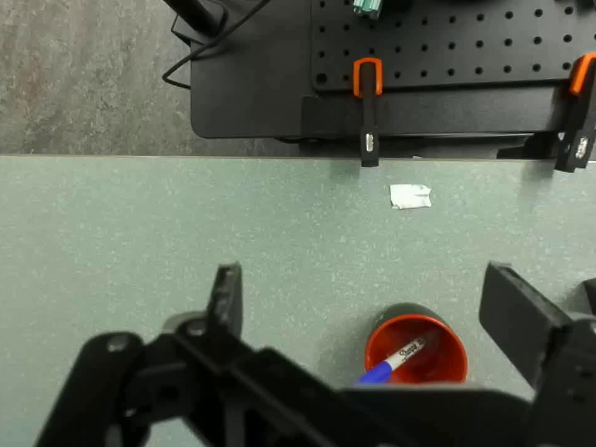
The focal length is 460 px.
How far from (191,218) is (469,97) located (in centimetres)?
33.3

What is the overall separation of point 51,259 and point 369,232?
40.5 centimetres

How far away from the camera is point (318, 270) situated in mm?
518

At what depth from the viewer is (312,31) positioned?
494 mm

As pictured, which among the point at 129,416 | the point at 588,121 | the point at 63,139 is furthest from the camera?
the point at 63,139

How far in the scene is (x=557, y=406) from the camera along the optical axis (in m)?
0.08

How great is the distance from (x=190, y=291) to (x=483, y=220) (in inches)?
13.32

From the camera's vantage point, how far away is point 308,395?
0.09 meters

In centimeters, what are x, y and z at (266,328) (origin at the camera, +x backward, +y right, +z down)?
(-53.2, -3.7, 12.4)

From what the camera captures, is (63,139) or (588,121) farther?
(63,139)

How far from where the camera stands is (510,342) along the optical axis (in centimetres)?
14.6

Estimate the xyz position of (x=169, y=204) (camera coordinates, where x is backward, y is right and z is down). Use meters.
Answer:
(-0.542, -0.155, -0.023)

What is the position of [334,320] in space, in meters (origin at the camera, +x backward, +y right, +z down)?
(-0.518, 0.040, 0.109)

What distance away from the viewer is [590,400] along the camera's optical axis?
0.09m

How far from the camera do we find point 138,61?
4.476 ft

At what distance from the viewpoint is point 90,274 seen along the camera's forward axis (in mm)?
566

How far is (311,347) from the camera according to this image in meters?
0.53

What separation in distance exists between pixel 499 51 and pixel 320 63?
0.18 metres

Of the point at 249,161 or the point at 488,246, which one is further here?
the point at 249,161

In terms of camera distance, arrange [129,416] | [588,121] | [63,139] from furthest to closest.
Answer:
[63,139] → [588,121] → [129,416]

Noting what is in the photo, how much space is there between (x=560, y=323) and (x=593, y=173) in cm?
41.2

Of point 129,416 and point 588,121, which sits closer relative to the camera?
point 129,416

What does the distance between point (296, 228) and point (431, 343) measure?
0.614ft
